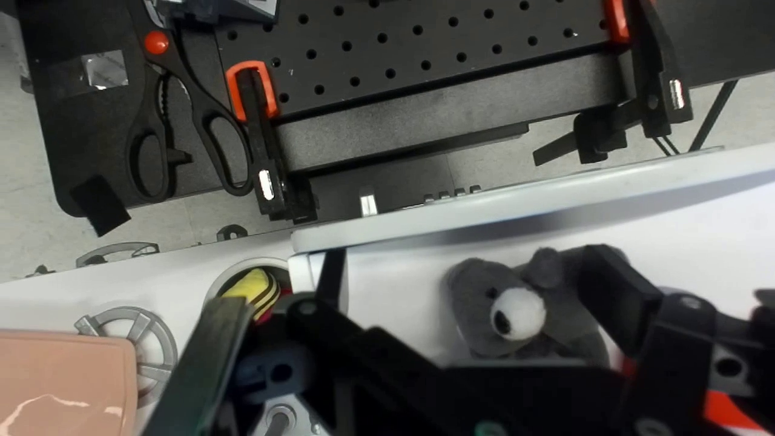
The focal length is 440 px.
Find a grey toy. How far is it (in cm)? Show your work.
Position in the image: (523, 318)
Opposite edges: (457, 324), (583, 306)
Size in the image = sqrt((583 - 457)^2 + (324 - 306)^2) = 127 px
Actual size ≈ 4.6 cm
Distance = focal length * actual size / size in the image = 440 * 4.6 / 127 = 15.9 cm
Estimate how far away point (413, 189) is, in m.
1.000
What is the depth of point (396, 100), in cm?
31.6
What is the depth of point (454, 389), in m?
0.078
